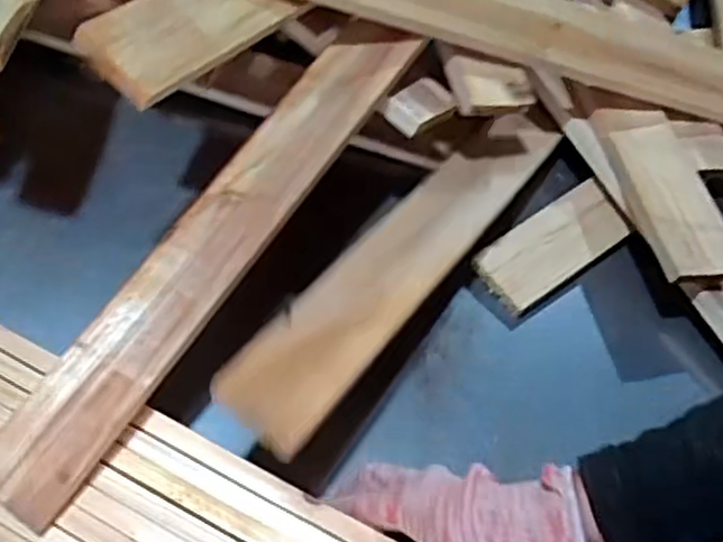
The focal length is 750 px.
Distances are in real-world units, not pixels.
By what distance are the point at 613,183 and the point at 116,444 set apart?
450 mm

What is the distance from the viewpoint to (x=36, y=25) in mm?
668

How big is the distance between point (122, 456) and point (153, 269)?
0.404 ft

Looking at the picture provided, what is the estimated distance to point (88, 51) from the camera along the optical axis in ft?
1.412

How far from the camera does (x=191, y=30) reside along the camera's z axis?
0.469 metres

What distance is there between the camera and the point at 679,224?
2.086 ft

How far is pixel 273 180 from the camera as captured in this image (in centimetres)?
52.1

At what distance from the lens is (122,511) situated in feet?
1.461

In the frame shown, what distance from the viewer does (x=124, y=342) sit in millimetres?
474

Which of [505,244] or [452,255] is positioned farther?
[505,244]

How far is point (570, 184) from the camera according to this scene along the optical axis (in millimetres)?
707

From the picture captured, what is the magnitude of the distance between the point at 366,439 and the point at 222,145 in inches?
11.78

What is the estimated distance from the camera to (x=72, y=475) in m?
0.434

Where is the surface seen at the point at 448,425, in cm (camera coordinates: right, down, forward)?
(6.3, 11.5, 56.6)

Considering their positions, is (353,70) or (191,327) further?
(353,70)

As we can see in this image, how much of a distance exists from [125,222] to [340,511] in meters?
0.331

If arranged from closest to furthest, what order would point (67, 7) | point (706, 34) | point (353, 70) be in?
point (353, 70) → point (67, 7) → point (706, 34)

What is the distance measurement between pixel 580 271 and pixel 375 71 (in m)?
0.238

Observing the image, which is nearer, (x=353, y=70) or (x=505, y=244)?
(x=353, y=70)

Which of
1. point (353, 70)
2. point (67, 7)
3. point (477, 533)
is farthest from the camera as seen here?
point (67, 7)

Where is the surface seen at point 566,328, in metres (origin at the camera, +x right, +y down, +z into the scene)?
(0.162, 0.046, 0.623)

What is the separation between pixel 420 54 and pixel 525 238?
0.179 m

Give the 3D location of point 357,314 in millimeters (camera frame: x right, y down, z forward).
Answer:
(-3, 29, 501)
